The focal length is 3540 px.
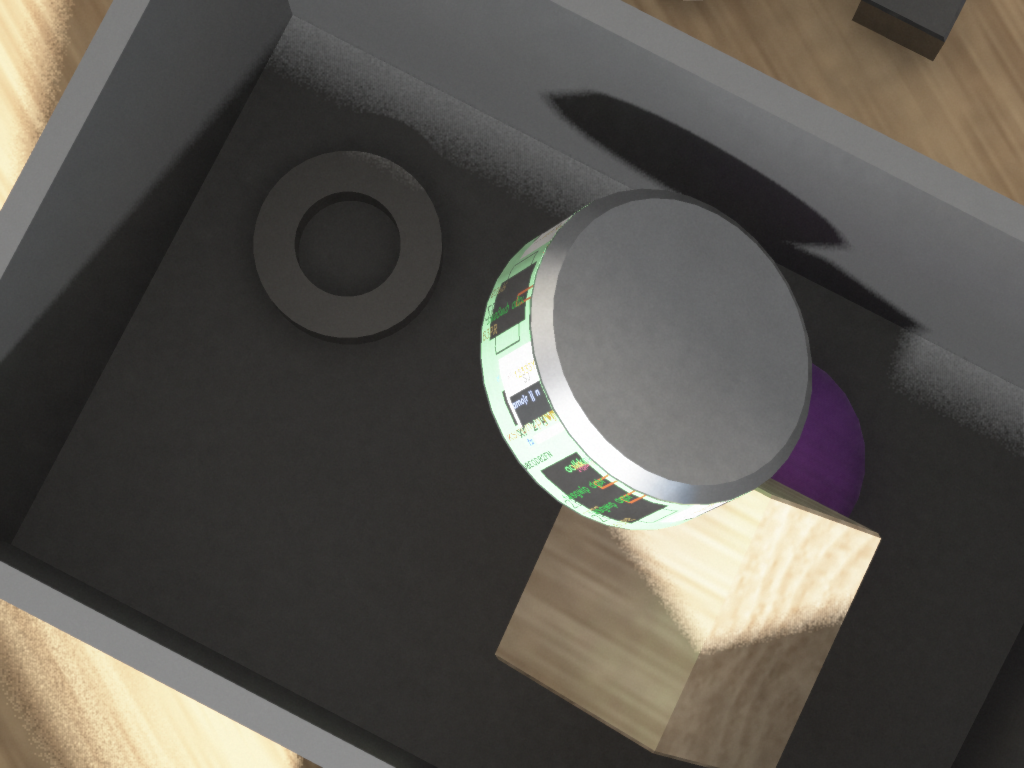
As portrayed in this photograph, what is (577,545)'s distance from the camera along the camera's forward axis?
969 mm

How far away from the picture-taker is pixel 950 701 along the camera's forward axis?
107.0cm

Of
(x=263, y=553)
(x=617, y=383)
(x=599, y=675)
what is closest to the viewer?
(x=617, y=383)

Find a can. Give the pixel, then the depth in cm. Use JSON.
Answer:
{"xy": [646, 360], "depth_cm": 89.9}

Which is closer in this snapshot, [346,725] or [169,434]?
[346,725]

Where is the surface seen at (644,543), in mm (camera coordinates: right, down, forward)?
(36, 43, 954)

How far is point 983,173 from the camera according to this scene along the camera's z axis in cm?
108.8

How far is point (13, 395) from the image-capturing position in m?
0.957

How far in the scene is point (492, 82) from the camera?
102.6cm

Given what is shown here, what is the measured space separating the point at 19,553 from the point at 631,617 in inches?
7.41

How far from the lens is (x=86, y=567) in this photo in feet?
3.525

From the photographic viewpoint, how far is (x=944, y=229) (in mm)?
899

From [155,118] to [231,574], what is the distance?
176 millimetres

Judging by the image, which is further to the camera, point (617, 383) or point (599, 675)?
point (599, 675)

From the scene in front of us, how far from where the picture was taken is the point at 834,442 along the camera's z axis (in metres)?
1.020

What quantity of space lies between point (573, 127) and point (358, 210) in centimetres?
8.7

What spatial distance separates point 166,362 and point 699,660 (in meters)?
0.227

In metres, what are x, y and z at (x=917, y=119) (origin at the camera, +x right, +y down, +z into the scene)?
(0.125, -0.082, 1.090)
